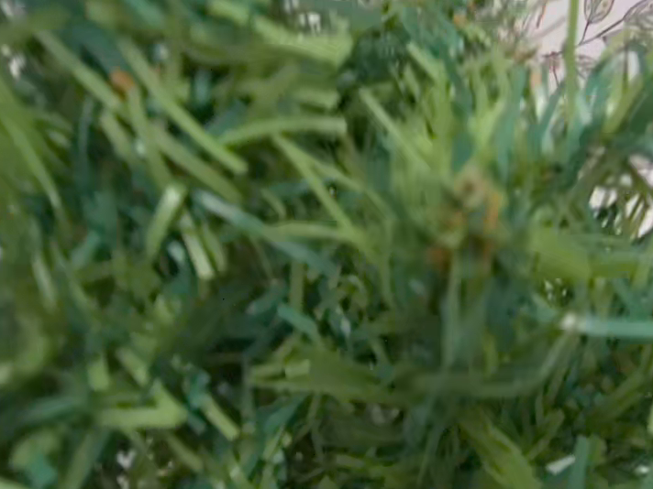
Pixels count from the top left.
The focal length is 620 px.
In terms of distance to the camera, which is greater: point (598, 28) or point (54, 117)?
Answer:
Point (598, 28).
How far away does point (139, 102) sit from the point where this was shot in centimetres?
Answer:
Somewhere near 9.0 centimeters.
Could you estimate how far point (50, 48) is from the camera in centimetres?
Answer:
Depth: 9.1 centimeters.
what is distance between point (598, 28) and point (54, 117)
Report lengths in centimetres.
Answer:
~73.2 centimeters
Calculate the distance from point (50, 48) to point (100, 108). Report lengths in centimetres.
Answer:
Somewhere around 0.8 centimeters.
